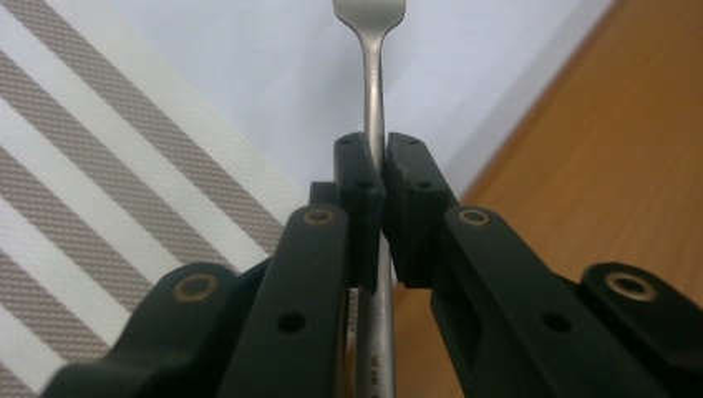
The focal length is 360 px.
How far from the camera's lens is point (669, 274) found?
0.158 metres

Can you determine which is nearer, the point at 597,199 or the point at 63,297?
the point at 63,297

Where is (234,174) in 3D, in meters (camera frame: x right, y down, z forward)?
(-0.044, -0.009, 0.135)

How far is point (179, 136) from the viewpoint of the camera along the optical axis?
0.438ft

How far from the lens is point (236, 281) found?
66mm

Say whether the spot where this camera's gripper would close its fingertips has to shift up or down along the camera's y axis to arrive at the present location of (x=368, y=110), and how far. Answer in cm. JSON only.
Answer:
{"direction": "up", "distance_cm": 2.3}

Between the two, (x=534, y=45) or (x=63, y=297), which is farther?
(x=534, y=45)

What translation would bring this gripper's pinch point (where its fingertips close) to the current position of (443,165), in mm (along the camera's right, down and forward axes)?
(33, -9, 40)

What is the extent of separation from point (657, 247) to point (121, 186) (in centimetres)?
22.2

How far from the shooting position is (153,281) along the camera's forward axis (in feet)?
0.408

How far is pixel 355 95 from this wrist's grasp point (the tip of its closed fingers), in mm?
57

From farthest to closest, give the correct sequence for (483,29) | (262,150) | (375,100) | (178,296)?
1. (483,29)
2. (262,150)
3. (375,100)
4. (178,296)

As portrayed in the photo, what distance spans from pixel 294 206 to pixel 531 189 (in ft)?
0.326

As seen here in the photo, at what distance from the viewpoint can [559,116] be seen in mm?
160

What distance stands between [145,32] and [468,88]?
0.433 ft

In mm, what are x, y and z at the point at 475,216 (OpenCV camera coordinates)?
(27, 4, 79)

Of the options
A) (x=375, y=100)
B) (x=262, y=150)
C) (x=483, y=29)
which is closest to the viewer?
(x=375, y=100)

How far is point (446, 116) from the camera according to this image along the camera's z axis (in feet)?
0.497

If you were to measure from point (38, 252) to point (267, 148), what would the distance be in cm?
8.4

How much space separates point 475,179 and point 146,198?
12.6 centimetres

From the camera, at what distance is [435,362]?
0.134 meters

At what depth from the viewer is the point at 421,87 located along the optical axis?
151mm

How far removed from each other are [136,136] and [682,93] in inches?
9.66

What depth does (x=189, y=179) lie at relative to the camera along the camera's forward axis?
13.2 cm

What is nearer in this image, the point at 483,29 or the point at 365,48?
the point at 365,48

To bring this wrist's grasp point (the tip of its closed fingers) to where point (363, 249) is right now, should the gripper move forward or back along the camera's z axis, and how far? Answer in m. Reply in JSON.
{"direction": "back", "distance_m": 0.021}

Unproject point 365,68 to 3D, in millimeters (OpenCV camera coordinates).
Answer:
(5, -43, 118)
